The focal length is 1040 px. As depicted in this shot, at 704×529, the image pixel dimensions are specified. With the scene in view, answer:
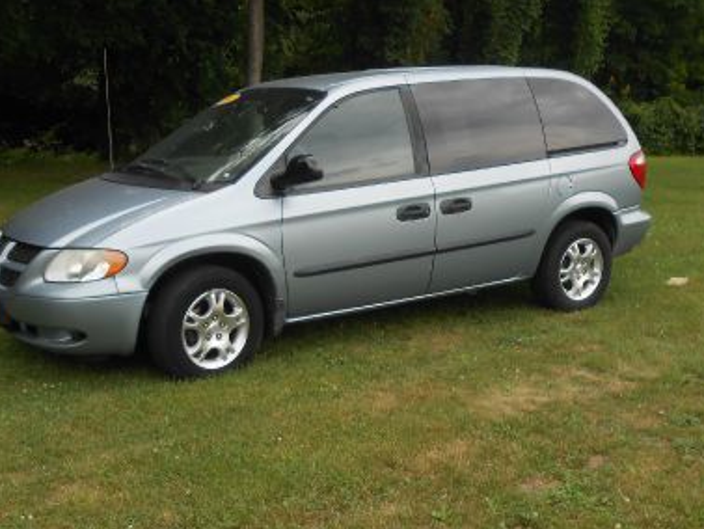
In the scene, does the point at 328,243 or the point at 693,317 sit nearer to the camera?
the point at 328,243

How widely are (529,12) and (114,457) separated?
2052 cm

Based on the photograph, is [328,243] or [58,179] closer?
[328,243]

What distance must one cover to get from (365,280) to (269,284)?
0.69m

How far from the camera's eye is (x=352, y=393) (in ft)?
18.5

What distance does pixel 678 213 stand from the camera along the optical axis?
13.3 meters

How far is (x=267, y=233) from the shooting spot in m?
6.04

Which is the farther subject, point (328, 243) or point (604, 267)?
point (604, 267)

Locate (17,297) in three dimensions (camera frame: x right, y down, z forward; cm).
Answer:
(-187, 18, 575)

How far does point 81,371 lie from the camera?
606 centimetres

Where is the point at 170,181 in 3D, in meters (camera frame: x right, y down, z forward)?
(-1.11, -0.51, 6.35)

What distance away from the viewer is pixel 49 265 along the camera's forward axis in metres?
5.68

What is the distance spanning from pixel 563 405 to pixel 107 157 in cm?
1830

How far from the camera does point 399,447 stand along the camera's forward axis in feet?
15.7

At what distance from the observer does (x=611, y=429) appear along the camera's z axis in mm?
5126

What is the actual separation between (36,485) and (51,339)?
1493 millimetres

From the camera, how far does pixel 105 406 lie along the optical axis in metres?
5.41

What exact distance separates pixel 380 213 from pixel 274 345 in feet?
3.60

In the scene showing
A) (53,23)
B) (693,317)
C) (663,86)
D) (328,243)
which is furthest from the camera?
(663,86)

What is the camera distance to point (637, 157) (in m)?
7.88

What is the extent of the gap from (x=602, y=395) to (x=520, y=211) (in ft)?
5.98

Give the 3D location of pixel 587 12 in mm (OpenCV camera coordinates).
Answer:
(5485, -5880, 24627)

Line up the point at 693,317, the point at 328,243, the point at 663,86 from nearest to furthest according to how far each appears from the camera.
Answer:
the point at 328,243 → the point at 693,317 → the point at 663,86
